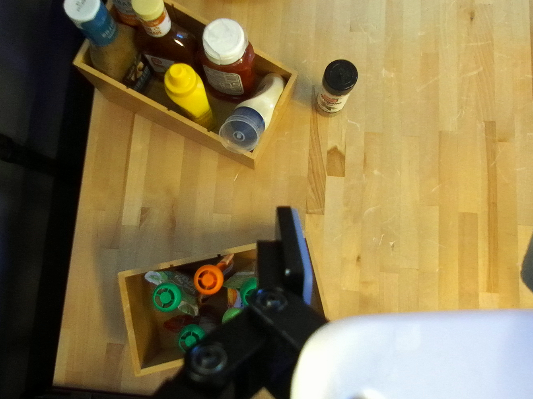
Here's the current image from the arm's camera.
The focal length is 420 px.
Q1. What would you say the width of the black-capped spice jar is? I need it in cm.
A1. 4.0cm

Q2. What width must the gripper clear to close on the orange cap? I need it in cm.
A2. 3.2cm

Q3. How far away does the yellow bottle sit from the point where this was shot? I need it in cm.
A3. 52.3cm

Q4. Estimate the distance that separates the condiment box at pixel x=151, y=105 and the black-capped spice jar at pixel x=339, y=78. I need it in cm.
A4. 25.5cm

